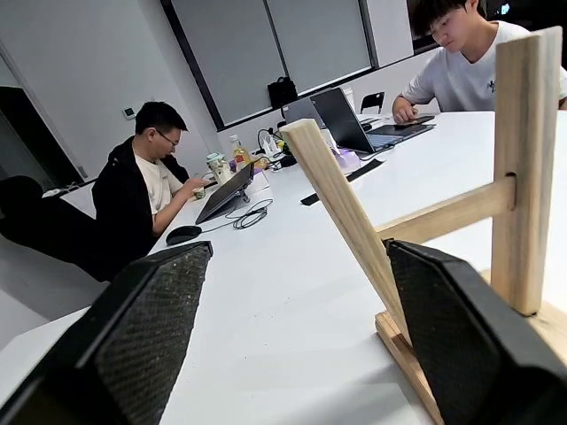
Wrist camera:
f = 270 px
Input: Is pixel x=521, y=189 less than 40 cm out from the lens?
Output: yep
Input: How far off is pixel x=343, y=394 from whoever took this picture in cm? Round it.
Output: ~24 cm
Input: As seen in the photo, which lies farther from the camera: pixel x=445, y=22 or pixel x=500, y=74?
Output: pixel x=445, y=22
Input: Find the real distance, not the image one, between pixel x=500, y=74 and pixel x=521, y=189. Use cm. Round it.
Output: ~7 cm
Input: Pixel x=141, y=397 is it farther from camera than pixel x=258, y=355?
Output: nope
